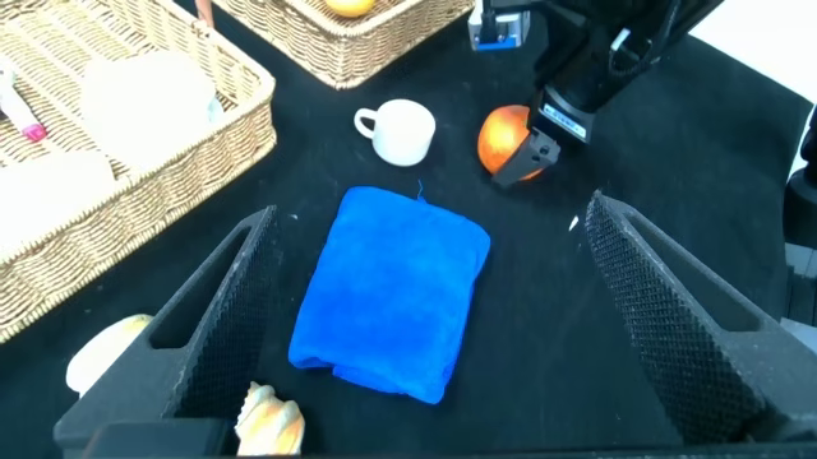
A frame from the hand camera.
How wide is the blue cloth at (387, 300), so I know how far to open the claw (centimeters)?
~11.5 centimeters
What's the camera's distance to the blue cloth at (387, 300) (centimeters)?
~28.9 centimeters
